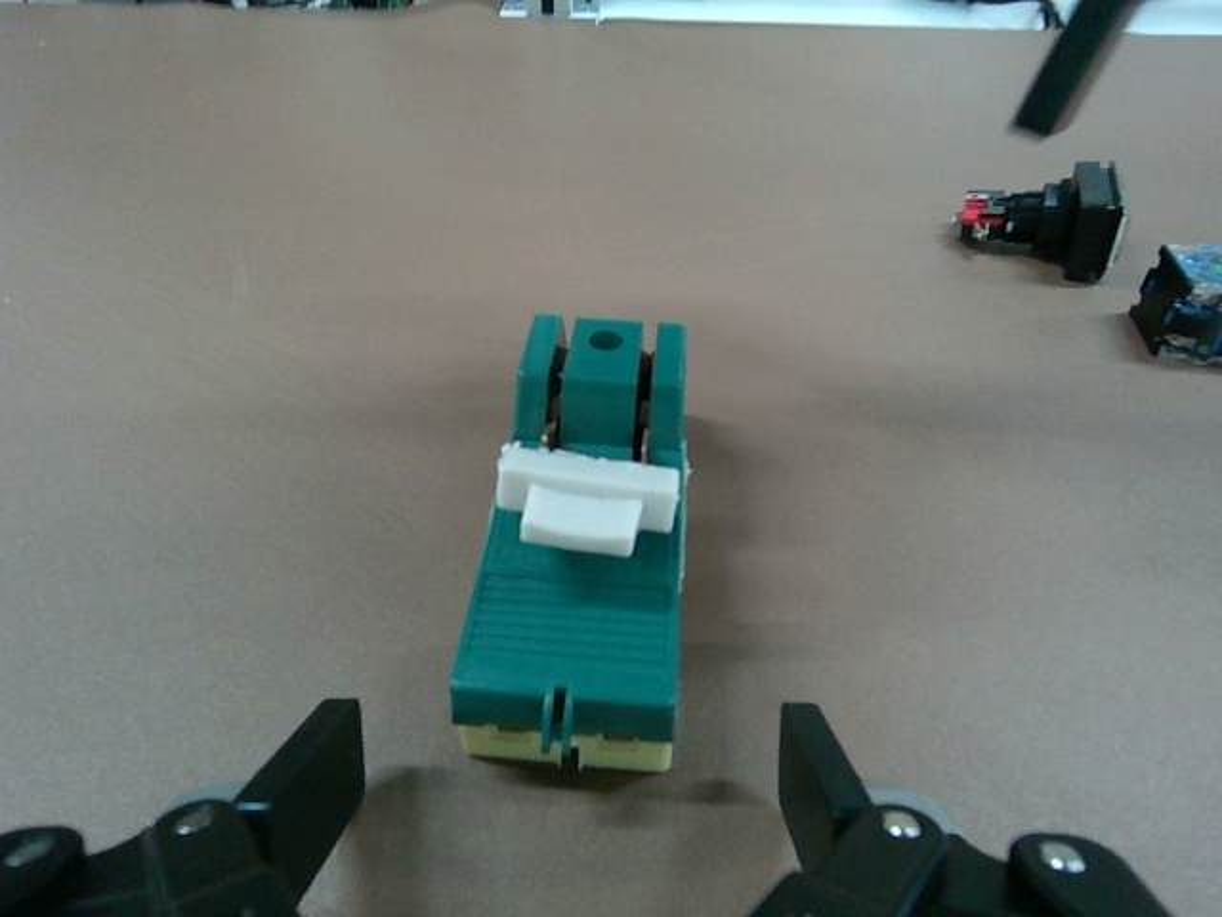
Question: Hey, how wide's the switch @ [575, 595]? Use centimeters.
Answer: Around 4.3cm.

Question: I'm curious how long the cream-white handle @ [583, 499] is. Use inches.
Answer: Around 1.5in.

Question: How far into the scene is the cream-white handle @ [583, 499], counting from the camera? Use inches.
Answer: Around 6.0in.

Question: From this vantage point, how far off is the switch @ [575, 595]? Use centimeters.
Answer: Around 15.2cm.

